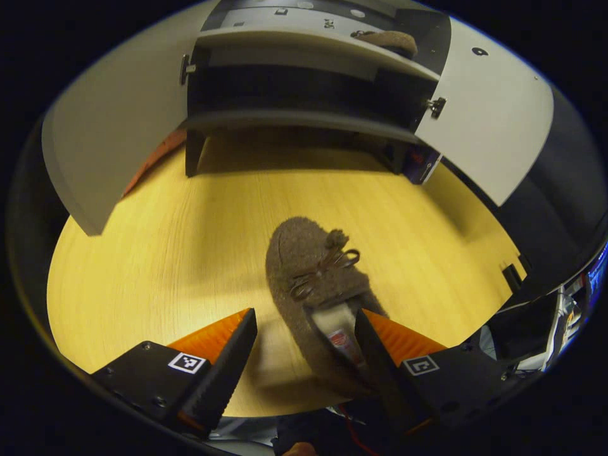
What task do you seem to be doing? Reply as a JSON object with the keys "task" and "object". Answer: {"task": "picking up a shoe, perhaps to put it in the cabinet", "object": "brown shoe"}
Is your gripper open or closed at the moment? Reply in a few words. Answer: It's open.
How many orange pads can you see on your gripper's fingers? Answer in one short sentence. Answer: There are two orange pads.
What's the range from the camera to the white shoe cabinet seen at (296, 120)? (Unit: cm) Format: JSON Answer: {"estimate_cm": 27.5}
